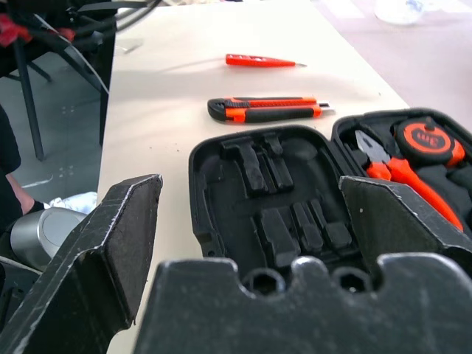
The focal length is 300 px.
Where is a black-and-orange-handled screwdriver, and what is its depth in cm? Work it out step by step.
Location: (238, 110)
Endpoints: (208, 110), (332, 110)
Size in the image = 332 - 208 = 124 px
Actual size ≈ 15.6 cm
Depth = focal length × actual size / size in the image = 300 × 15.6 / 124 = 37.7 cm
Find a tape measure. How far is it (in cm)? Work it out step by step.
Location: (425, 144)
Endpoints: (400, 123), (450, 165)
Size in the image = √((450 - 400)² + (165 - 123)²) = 65 px
Actual size ≈ 6.3 cm
Depth = focal length × actual size / size in the image = 300 × 6.3 / 65 = 29.1 cm
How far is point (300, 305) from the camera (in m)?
0.045
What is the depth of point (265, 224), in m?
0.239
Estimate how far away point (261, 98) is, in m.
0.364
